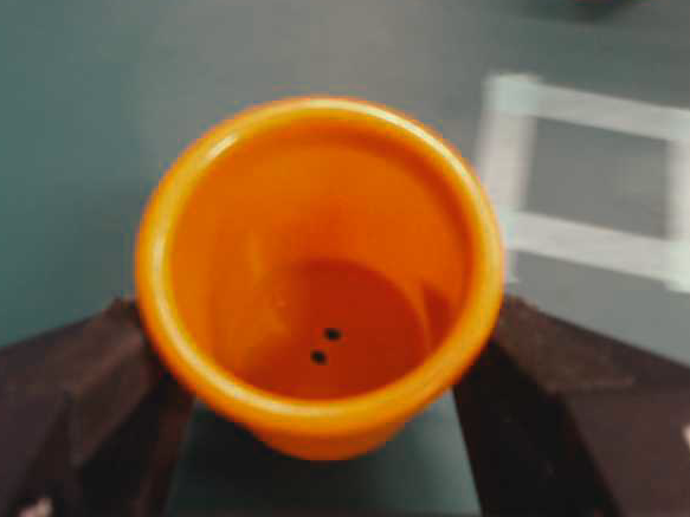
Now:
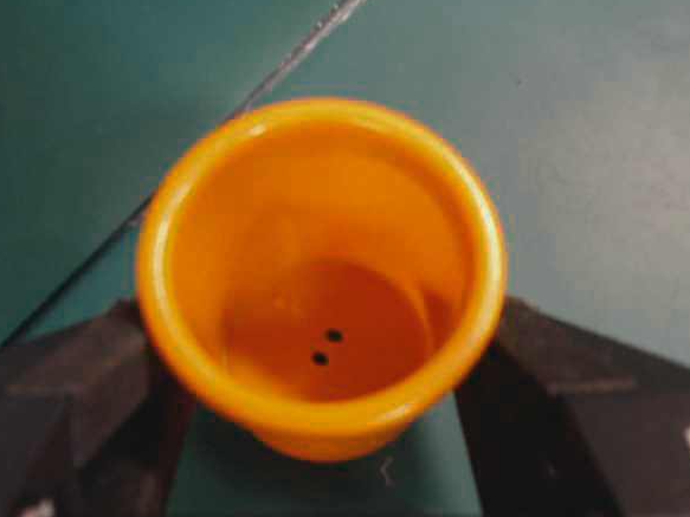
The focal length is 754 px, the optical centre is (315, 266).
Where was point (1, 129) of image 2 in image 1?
out of view
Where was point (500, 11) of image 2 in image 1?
out of view
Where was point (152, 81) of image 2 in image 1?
out of view
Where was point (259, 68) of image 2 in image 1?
out of view
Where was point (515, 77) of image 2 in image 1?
out of view
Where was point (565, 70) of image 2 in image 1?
out of view
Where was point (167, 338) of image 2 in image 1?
moved
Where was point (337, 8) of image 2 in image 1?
out of view
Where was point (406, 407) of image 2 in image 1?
moved
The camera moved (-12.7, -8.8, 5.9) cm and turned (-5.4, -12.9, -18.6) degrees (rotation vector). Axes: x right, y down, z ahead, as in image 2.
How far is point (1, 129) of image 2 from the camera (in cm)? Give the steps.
Match in image 1: out of view, so can't triangulate
Estimated depth ≈ 17.9 cm
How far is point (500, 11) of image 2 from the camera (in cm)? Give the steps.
Match in image 1: out of view, so can't triangulate
Estimated depth ≈ 19.0 cm
